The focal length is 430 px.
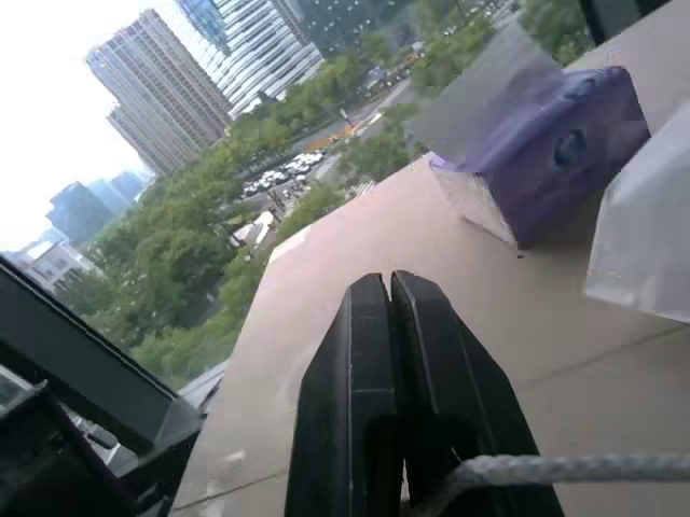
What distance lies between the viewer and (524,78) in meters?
0.303

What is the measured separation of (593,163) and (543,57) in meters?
0.086

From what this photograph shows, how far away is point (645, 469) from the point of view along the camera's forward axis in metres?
0.066

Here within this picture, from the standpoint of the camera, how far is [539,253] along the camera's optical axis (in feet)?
1.050

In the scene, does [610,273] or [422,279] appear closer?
[422,279]

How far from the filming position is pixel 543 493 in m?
0.057

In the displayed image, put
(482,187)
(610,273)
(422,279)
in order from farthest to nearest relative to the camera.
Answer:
(482,187), (610,273), (422,279)

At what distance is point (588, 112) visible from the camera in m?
0.292

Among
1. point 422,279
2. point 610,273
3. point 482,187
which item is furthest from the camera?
point 482,187

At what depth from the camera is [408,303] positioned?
0.260 ft

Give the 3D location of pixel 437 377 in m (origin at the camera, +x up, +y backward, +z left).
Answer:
(-0.018, -0.063, -0.013)

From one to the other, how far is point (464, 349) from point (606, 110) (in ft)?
1.001

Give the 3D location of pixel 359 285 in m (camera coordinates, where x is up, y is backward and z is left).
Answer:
(-0.006, -0.091, -0.003)

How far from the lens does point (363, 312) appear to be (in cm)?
7.5

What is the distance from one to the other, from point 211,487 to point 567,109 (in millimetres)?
417

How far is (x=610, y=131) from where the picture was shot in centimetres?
30.5

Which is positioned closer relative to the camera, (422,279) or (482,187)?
(422,279)

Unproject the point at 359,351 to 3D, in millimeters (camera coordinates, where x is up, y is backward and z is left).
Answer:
(-15, -67, -2)

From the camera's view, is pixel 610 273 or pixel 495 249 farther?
pixel 495 249

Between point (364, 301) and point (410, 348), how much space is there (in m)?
0.014

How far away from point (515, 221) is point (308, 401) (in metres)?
0.289

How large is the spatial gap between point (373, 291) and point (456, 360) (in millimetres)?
24

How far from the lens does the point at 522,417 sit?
0.064m
